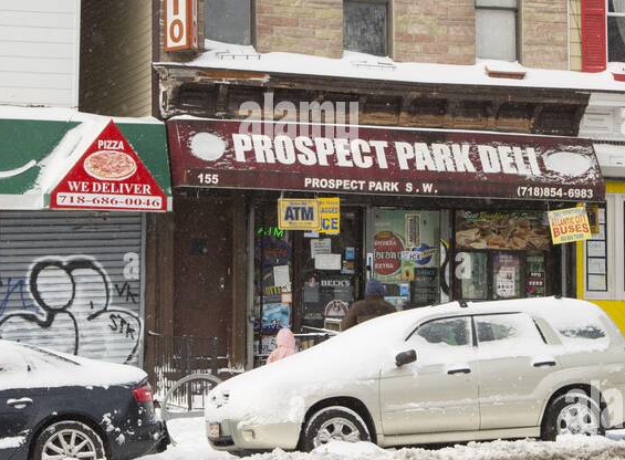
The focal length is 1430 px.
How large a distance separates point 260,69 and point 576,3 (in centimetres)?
529

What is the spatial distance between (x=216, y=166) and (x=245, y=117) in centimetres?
113

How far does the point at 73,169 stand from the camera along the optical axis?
17971 millimetres

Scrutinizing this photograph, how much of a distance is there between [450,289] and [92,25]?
23.0 ft

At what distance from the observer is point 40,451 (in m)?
12.7

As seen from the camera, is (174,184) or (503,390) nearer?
(503,390)

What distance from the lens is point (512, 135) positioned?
67.8ft

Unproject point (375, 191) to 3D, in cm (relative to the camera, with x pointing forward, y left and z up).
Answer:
(1955, -86, 52)

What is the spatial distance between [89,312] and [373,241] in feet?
14.2

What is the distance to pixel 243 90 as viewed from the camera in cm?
1963

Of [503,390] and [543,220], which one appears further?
[543,220]

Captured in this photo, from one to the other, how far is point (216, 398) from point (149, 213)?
6269 mm

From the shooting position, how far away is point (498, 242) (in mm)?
21286

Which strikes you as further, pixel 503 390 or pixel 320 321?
pixel 320 321

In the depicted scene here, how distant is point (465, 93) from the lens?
20.5m

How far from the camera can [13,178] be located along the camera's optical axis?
1786 centimetres

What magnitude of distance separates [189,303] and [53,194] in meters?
2.99

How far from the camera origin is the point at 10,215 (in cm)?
1869

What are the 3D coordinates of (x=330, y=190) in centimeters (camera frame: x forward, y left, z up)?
(1942, -24, 54)

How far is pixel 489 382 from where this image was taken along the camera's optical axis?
13.8m

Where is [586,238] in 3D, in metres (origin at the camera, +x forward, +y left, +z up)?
(18.93, -3.63, -0.11)

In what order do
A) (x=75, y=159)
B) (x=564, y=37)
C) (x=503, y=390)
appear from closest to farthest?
(x=503, y=390), (x=75, y=159), (x=564, y=37)

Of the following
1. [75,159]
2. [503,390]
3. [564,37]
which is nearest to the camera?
[503,390]
